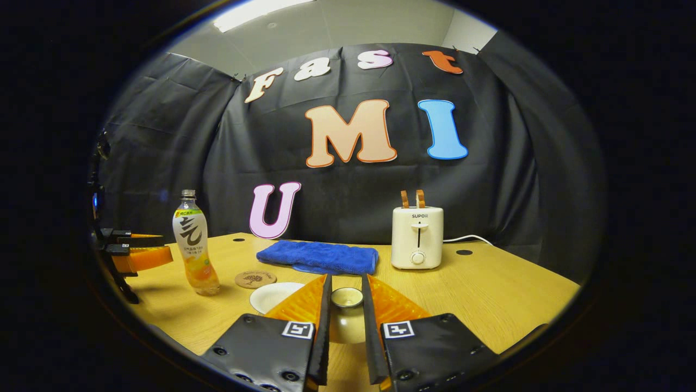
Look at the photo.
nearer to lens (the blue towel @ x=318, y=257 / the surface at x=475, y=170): blue towel @ x=318, y=257
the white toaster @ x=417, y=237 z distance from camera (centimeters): 41
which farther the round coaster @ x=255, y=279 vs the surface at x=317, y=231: surface at x=317, y=231
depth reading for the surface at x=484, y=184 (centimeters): 56
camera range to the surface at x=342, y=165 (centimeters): 74
